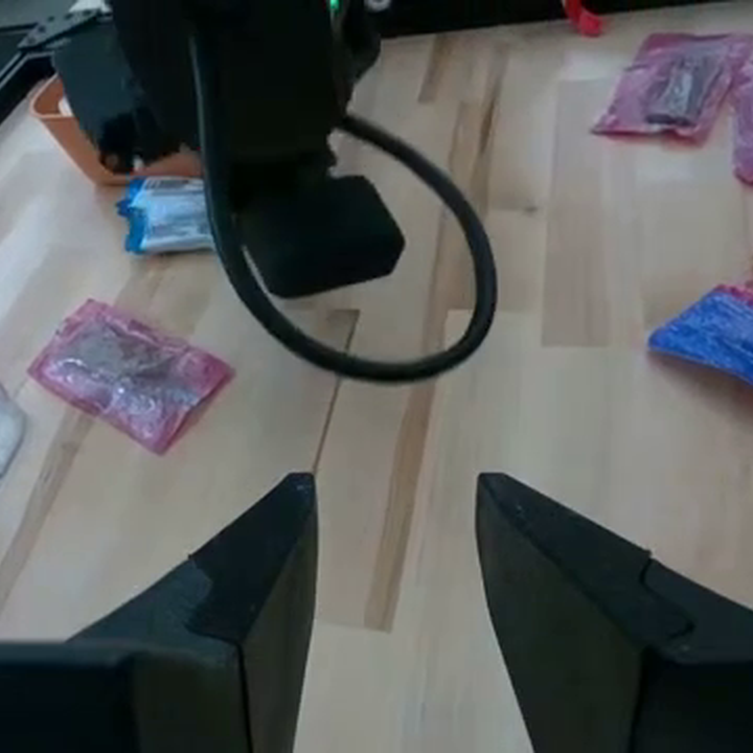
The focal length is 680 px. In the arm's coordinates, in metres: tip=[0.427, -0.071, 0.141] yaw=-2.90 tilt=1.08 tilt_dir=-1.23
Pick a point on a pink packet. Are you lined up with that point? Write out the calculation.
Pink packet: pixel (128, 373)
Where the gripper would land if lowered vertically: (451, 736)
Offset right in the picture: about -0.145 m
Offset up in the picture: about 0.175 m
Picture right, in the arm's axes = (cos(yaw), sin(yaw)) = (cos(-2.90), sin(-2.90)) = (-0.971, -0.239)
Picture up, in the arm's axes = (-sin(yaw), cos(yaw)) = (0.239, -0.971)
Move = offset right * picture right + offset up * picture up = -0.145 * (-0.971, -0.239) + 0.175 * (0.239, -0.971) = (0.183, -0.135) m
Target = tip + move = (0.427, -0.071) + (0.183, -0.135) = (0.610, -0.206) m
Length of the move = sqrt(0.183^2 + (-0.135)^2) = 0.227 m
Lined up (within 0.02 m)? 0.227 >= 0.02, so no
